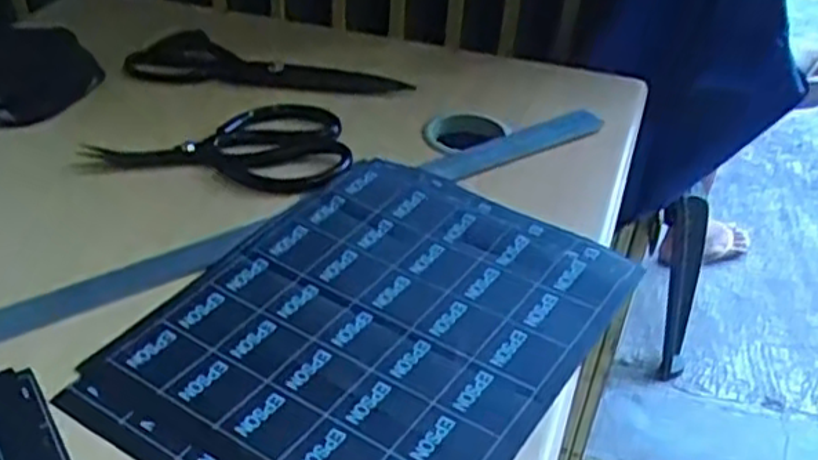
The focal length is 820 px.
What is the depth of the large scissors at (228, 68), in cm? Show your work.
Edge pixels: (123, 66), (412, 84)
Actual size across the view ≈ 24.3 cm
Size in pixels = √((412 - 123)² + (84 - 66)²) = 290 px
Depth = focal length · actual size / size in pixels = 820 · 24.3 / 290 = 68.7 cm
